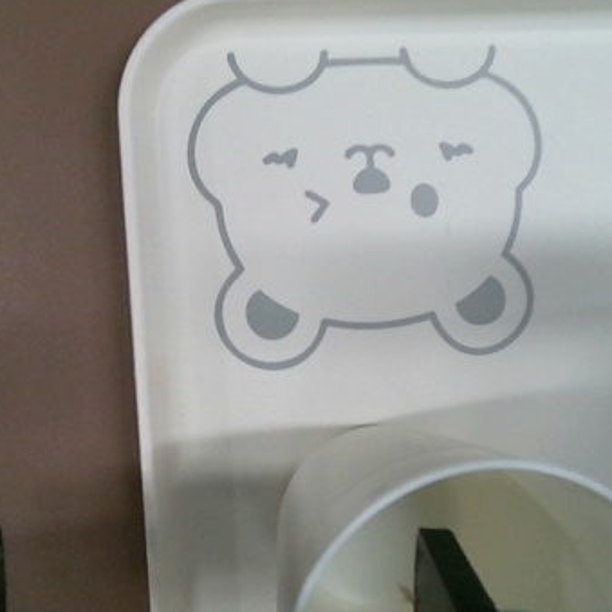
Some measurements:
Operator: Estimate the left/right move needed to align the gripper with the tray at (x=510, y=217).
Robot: Right by 8.6 cm.
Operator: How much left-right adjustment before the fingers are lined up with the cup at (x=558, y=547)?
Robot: Right by 9.1 cm.
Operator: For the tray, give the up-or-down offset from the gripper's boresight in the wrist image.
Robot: Up by 8.3 cm.
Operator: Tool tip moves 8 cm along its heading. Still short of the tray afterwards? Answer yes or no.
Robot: No.
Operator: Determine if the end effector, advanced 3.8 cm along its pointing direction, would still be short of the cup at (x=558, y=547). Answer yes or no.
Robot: No.
